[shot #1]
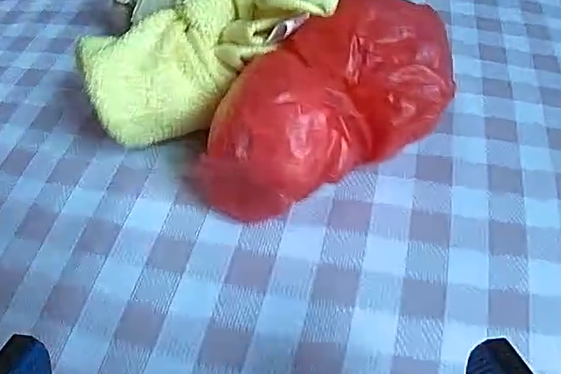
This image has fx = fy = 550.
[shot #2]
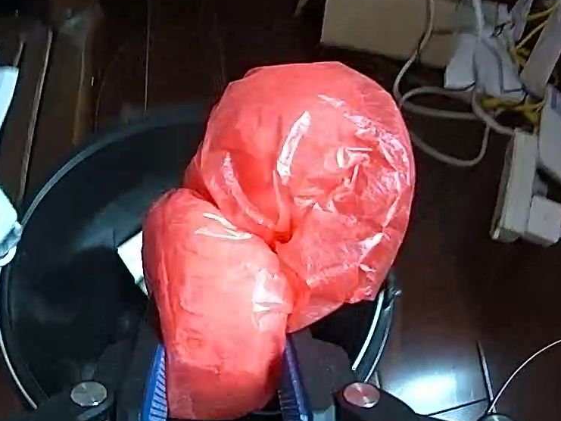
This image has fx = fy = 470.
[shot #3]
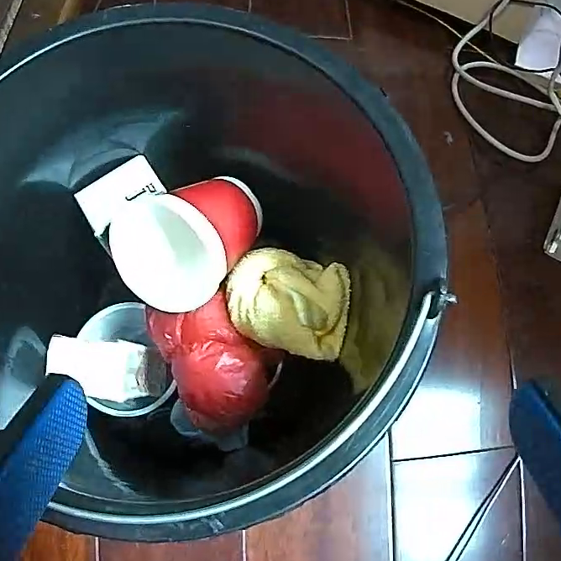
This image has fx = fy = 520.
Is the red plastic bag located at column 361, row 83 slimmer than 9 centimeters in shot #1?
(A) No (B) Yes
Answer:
B
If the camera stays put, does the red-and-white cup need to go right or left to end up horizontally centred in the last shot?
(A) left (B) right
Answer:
B
